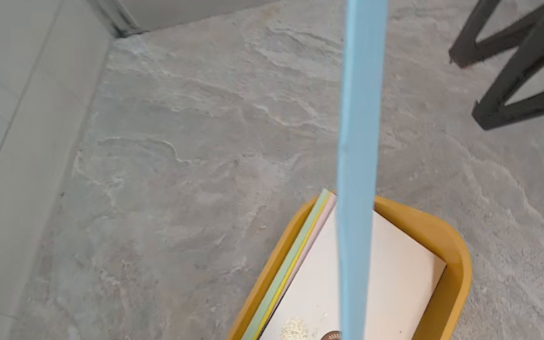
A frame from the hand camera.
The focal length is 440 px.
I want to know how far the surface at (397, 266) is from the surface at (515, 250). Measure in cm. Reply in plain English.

About 11.2 centimeters, straight-line.

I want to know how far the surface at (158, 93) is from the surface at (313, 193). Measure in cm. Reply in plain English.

About 29.7 centimeters, straight-line.

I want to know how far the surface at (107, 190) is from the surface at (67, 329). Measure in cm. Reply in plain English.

About 16.7 centimeters, straight-line.

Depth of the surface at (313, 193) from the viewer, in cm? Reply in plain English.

About 47.8 centimeters.

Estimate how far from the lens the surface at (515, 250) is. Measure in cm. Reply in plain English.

The surface at (515, 250) sits about 35.7 centimeters away.

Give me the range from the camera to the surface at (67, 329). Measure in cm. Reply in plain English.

Somewhere near 52.1 centimeters.

